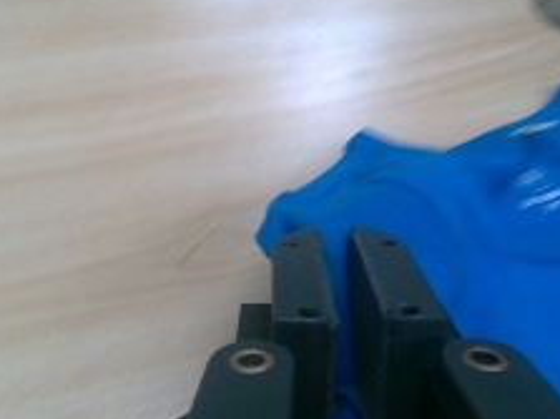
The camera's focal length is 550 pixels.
- closer: the point at (382, 79) or the point at (192, 227): the point at (192, 227)
- camera-nearest of the point at (428, 322) and the point at (96, 91): the point at (428, 322)
- the point at (390, 144) z-depth: 21.8 cm
- camera depth of the point at (508, 400): 6.3 cm
